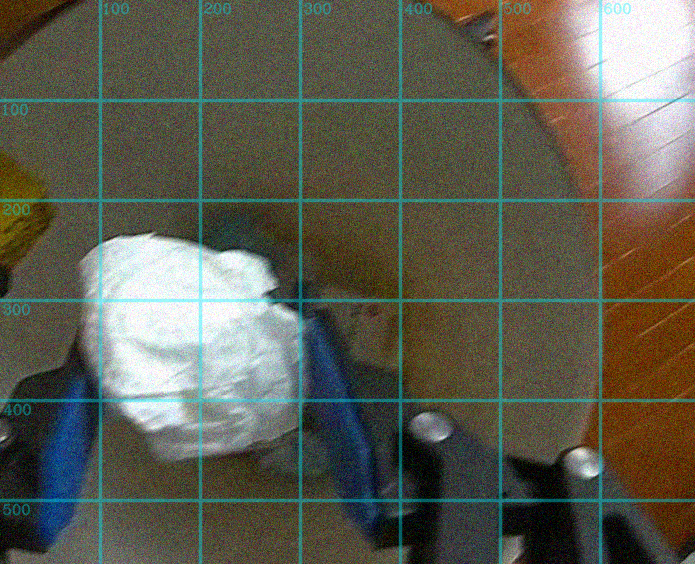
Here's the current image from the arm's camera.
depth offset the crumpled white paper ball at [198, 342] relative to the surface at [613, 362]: -32.2 inches
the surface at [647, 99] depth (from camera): 38.7 inches
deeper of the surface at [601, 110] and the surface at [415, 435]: the surface at [601, 110]
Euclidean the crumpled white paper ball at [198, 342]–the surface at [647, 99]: 46.3 inches
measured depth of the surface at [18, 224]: 5.0 inches
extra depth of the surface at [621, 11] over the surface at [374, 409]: 36.6 inches
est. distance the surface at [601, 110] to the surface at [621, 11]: 11.0 inches
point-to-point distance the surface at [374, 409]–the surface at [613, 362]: 38.8 inches
